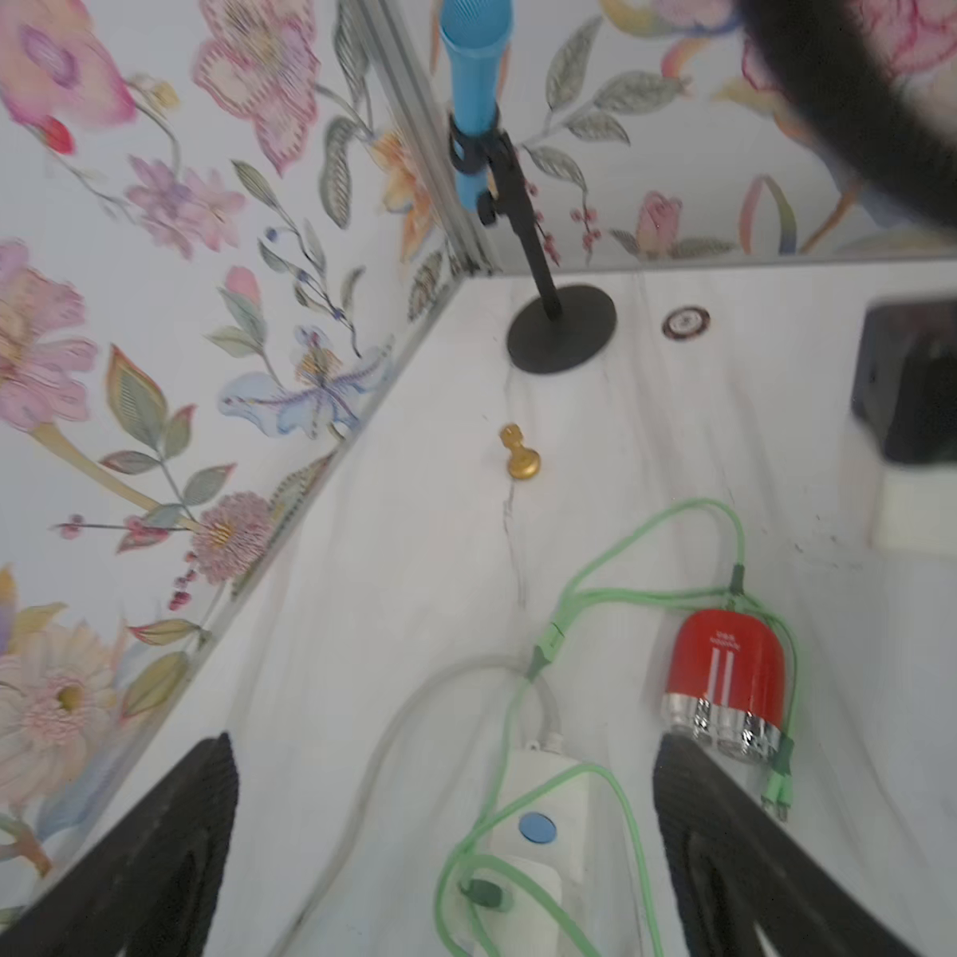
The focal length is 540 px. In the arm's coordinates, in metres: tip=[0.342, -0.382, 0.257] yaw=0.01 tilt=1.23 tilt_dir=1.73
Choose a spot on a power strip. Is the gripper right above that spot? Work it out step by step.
Power strip: pixel (541, 818)
Where the gripper would land: (649, 906)
Offset right in the image ≈ -0.043 m
Offset up in the image ≈ 0.033 m
Image right, in the arm's axes = (cos(yaw), sin(yaw)) = (cos(0.01), sin(0.01)) = (1.000, 0.010)
Image up, in the arm's axes = (-sin(yaw), cos(yaw)) = (-0.010, 1.000)
Move = offset right * image right + offset up * image up = -0.043 * (1.000, 0.010) + 0.033 * (-0.010, 1.000) = (-0.043, 0.033) m
Target = tip + move = (0.342, -0.382) + (-0.043, 0.033) = (0.299, -0.349) m
Length of the move = sqrt((-0.043)^2 + 0.033^2) = 0.054 m
Lined up (within 0.02 m)? 0.054 >= 0.02, so no
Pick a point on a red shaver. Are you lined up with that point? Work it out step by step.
Red shaver: pixel (730, 683)
Where the gripper would land: (649, 906)
Offset right in the image ≈ 0.067 m
Offset up in the image ≈ 0.083 m
Image right, in the arm's axes = (cos(yaw), sin(yaw)) = (cos(0.01), sin(0.01)) = (1.000, 0.010)
Image up, in the arm's axes = (-sin(yaw), cos(yaw)) = (-0.010, 1.000)
Move = offset right * image right + offset up * image up = 0.067 * (1.000, 0.010) + 0.083 * (-0.010, 1.000) = (0.066, 0.084) m
Target = tip + move = (0.342, -0.382) + (0.066, 0.084) = (0.408, -0.298) m
Length of the move = sqrt(0.066^2 + 0.084^2) = 0.107 m
Lined up (within 0.02 m)? 0.107 >= 0.02, so no
